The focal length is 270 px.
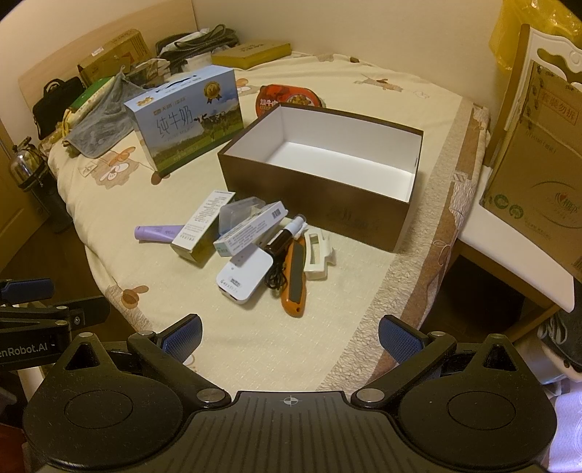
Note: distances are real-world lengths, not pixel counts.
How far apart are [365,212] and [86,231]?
25.90 inches

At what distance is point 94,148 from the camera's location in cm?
80.0

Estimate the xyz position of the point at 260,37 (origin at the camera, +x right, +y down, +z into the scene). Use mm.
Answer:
(-184, -1316, 1281)

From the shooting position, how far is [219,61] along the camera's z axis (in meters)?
1.175

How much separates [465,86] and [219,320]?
4.112 ft

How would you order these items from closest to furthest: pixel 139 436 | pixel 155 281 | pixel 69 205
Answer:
1. pixel 139 436
2. pixel 155 281
3. pixel 69 205

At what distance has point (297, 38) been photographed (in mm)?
1171

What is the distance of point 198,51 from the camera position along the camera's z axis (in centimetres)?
119.9

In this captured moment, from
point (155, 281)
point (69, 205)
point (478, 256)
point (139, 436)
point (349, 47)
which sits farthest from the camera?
point (349, 47)

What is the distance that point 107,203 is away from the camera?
0.601 m

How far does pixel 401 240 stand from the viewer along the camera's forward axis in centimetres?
46.4

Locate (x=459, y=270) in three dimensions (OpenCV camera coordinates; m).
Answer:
(0.694, 0.077, 0.963)

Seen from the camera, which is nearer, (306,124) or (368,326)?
(368,326)

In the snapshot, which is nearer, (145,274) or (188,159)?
(145,274)

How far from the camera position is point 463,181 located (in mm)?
544

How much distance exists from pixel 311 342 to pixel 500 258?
0.485 m

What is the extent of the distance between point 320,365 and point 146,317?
294 mm

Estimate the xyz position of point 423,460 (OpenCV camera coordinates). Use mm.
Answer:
(25, 39, 35)

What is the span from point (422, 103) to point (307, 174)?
0.745m

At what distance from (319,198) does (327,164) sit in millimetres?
208

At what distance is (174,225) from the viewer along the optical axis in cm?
53.0

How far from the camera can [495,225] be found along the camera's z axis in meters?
0.535

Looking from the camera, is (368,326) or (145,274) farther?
(145,274)
